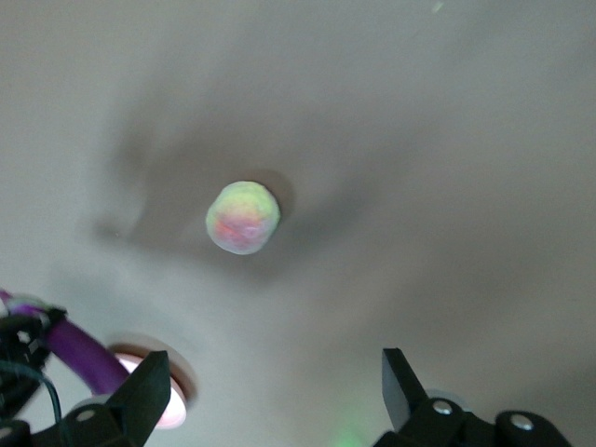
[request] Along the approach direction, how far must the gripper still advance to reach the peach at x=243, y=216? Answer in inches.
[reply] 8.0 in.
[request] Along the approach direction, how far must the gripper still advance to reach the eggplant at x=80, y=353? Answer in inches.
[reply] 8.8 in.
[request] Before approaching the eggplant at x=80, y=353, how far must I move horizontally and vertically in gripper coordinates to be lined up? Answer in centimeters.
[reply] Left: 23.1 cm and down: 10.9 cm.
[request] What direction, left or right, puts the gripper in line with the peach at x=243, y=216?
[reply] Left.
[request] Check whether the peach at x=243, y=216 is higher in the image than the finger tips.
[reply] Yes.
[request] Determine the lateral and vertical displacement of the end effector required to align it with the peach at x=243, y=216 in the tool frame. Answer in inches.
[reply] Left: 1.7 in and up: 1.8 in.
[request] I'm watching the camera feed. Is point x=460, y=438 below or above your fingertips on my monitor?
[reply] Below.
